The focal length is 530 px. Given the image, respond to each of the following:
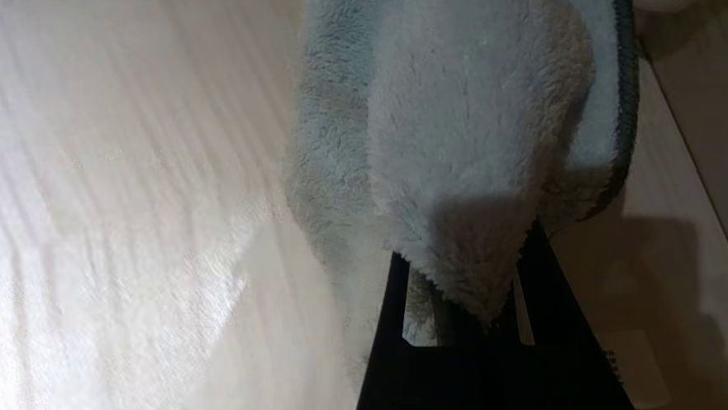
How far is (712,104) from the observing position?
0.227 m

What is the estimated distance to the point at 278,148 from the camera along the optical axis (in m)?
0.294

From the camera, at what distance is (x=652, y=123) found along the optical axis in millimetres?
270

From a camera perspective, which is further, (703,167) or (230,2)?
(230,2)

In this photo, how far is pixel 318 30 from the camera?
0.420 feet

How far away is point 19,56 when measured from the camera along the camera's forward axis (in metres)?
0.316

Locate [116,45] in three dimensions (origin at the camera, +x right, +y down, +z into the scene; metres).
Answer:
(-0.137, -0.089, 0.312)

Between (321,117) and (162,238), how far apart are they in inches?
7.23

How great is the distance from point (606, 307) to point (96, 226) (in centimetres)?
27.0

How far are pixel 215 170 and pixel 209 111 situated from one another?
0.034 meters

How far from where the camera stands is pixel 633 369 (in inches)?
10.14

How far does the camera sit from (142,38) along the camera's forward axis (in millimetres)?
312

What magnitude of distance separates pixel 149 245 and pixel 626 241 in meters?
0.251

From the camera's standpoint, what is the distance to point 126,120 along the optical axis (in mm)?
304

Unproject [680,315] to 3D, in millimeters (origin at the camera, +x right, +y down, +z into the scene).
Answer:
(165, 58, 259)
